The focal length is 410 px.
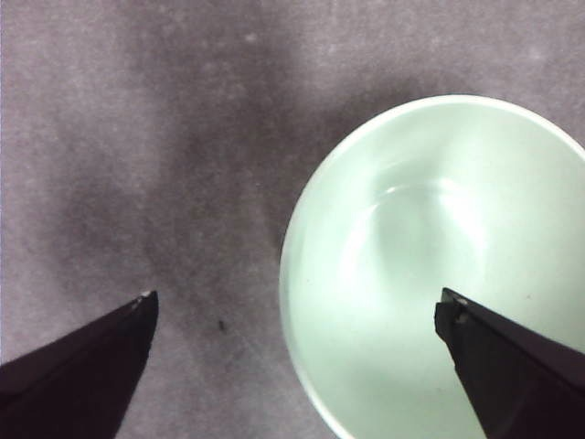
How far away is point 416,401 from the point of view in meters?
0.17

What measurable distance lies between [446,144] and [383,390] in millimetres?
107

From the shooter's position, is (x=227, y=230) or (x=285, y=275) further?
(x=227, y=230)

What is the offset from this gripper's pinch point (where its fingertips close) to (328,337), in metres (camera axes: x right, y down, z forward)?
(0.013, 0.024, 0.045)

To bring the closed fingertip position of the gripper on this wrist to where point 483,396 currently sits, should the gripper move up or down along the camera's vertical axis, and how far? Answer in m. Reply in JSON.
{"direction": "down", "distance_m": 0.019}

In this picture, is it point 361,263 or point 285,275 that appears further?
point 361,263

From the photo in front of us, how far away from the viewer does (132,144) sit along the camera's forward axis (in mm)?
193

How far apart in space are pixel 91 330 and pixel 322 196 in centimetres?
8.7

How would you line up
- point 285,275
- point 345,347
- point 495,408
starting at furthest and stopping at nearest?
1. point 345,347
2. point 285,275
3. point 495,408

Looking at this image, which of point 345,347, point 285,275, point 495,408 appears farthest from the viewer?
point 345,347

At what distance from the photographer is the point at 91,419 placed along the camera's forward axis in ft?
0.32

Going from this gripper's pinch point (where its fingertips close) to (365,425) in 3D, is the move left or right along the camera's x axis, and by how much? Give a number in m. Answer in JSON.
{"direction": "right", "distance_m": 0.023}

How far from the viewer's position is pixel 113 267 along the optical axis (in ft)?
0.61

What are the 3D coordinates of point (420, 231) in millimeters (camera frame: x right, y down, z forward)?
(59, 6, 202)

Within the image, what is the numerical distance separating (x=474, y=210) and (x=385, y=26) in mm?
105

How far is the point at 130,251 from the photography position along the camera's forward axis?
0.19 m

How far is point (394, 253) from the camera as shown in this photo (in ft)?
0.66

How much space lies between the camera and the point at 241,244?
0.20 meters

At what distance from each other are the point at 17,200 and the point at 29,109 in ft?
0.14

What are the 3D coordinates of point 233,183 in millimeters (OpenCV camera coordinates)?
(-31, -18, 198)

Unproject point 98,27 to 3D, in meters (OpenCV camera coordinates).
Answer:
(-0.095, -0.091, 0.196)

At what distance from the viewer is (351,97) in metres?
0.21

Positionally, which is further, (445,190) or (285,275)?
(445,190)

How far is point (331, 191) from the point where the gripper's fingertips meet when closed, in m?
0.05

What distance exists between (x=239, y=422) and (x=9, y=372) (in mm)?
126

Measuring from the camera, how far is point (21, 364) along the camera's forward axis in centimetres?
8.6

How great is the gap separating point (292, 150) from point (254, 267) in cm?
6.0
